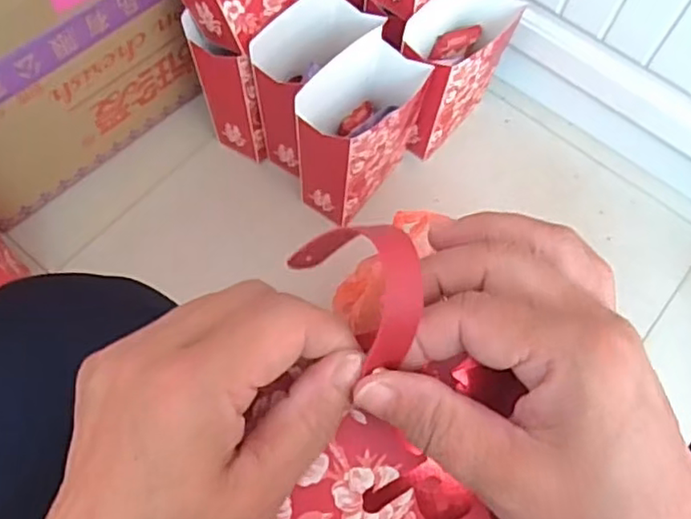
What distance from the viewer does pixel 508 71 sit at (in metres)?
0.899

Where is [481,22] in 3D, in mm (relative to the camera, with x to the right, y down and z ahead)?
(169, -294, 795)

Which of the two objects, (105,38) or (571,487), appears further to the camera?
(105,38)

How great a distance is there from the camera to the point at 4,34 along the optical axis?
60.8 cm

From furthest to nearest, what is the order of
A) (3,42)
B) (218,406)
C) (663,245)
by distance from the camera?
(663,245) → (3,42) → (218,406)

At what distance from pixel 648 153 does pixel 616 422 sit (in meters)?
0.761

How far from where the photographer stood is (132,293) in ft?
1.150

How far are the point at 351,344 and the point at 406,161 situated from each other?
0.677 metres

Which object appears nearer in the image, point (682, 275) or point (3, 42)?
point (3, 42)

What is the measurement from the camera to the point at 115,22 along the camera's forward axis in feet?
2.263

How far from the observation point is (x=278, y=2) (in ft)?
2.240

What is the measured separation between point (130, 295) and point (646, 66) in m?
0.659

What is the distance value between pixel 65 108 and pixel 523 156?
0.593m

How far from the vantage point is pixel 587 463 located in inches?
7.15

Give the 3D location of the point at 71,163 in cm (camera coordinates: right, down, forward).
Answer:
(-33.7, -11.8, 78.9)

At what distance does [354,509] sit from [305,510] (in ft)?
0.058

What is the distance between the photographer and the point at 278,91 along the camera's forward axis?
0.736 m

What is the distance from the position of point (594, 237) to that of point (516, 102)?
0.725 feet

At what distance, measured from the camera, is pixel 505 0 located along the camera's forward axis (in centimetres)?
76.6

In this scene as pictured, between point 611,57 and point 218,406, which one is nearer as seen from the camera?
point 218,406

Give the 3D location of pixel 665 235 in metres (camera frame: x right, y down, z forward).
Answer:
(0.432, -0.032, 0.866)

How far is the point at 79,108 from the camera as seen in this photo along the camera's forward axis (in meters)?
0.731

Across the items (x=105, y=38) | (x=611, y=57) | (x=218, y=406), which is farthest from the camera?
(x=611, y=57)
